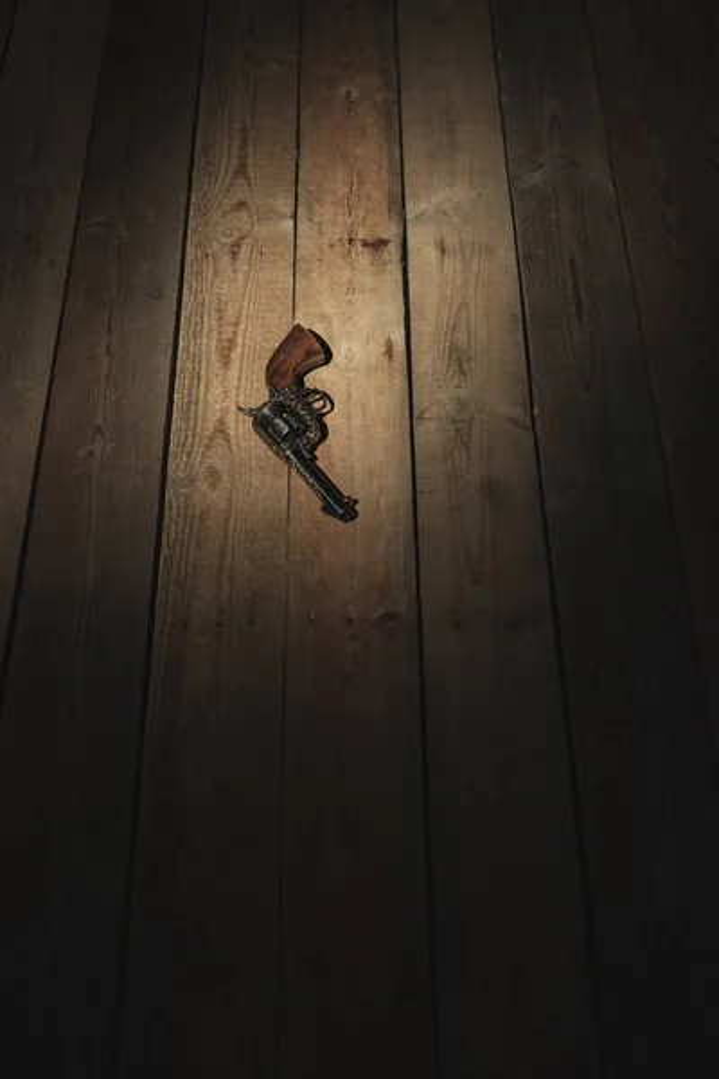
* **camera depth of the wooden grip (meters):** 1.8
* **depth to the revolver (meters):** 1.8
